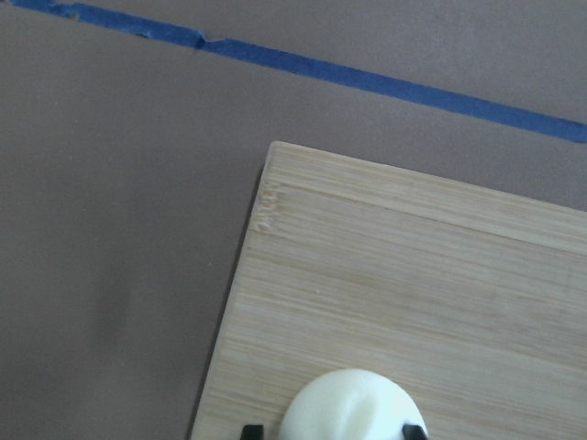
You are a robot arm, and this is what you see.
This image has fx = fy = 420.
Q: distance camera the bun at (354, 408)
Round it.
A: The bun at (354, 408) sits about 15 centimetres away.
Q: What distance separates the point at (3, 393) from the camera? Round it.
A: Roughly 18 centimetres from the viewpoint.
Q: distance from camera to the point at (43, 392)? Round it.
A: The point at (43, 392) sits about 18 centimetres away.
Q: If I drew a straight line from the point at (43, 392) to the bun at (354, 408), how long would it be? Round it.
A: I get 13 centimetres.
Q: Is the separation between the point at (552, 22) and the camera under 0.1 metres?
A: no
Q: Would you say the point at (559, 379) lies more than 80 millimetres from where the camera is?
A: yes
